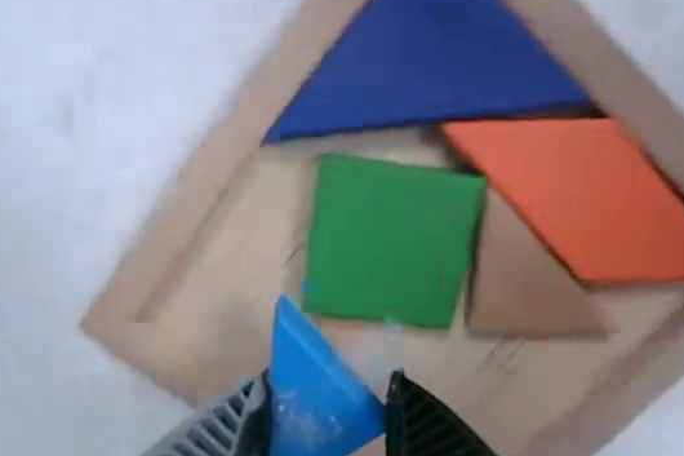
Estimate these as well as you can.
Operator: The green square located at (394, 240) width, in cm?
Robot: 3.9
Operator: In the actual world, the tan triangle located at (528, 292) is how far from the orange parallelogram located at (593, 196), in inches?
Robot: 1.0
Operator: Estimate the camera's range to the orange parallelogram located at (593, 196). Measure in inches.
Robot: 5.0
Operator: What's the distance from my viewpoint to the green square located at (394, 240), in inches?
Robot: 5.1
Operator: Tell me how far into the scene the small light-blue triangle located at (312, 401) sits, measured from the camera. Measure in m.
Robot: 0.114
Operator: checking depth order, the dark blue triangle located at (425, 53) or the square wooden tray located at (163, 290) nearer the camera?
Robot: dark blue triangle
